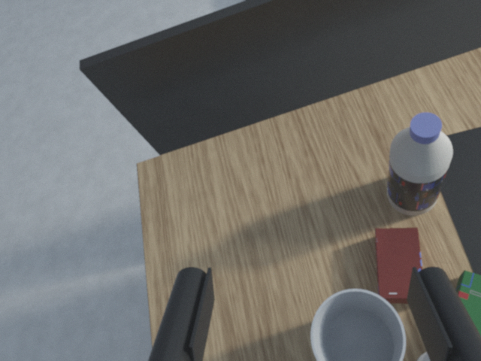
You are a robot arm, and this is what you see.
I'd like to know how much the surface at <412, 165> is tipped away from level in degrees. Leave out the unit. 59
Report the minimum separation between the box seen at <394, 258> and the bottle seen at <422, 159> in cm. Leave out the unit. 2.8
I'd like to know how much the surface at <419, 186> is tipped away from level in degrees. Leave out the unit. 90
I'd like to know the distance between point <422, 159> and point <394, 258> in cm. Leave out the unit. 13.0
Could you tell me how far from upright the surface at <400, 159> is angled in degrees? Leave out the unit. 31
